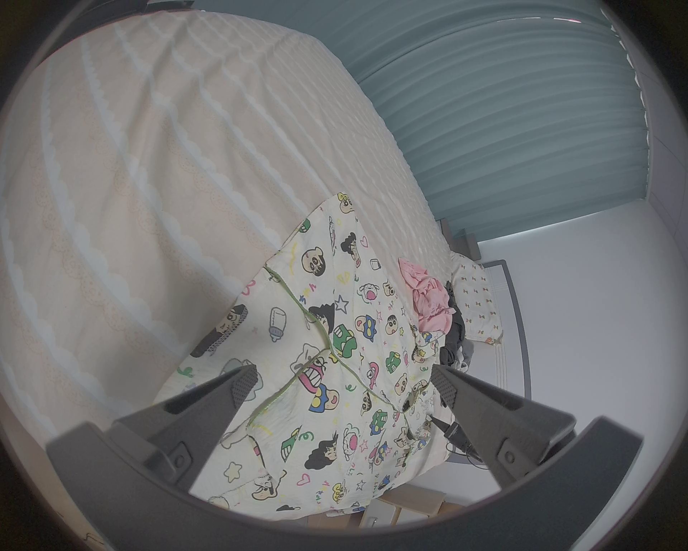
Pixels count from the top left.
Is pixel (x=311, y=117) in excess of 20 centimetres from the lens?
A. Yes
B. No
A
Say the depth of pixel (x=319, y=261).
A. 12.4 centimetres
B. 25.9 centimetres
B
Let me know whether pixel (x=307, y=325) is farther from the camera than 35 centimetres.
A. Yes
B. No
B
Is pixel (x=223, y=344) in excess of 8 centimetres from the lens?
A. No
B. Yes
B
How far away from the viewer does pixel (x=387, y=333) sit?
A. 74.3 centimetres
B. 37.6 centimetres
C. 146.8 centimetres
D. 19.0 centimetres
B
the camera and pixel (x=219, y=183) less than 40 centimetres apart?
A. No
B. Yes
B
